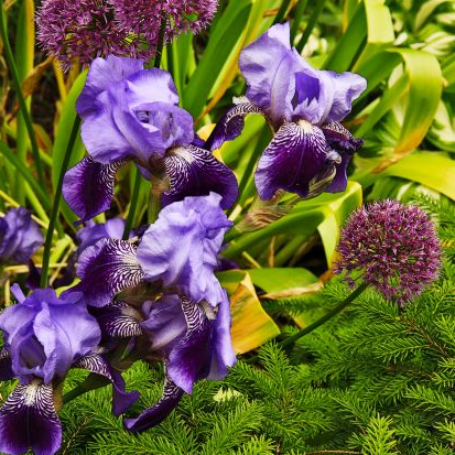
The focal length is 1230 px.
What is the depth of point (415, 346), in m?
0.979
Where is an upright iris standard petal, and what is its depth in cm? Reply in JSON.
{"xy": [130, 111], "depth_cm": 80.0}
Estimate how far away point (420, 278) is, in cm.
92.9
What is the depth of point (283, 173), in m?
0.837
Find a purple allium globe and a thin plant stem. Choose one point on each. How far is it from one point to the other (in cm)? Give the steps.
Purple allium globe: at (390, 249), depth ~ 92.7 cm
Thin plant stem: at (138, 171), depth ~ 88.1 cm
Offset across the image ~ 19.9 cm
Depth offset = 92.7 - 88.1 = 4.6 cm
Total distance = sqrt(offset across the image**2 + depth offset**2) = sqrt(19.9**2 + 4.6**2) = 20.4 cm
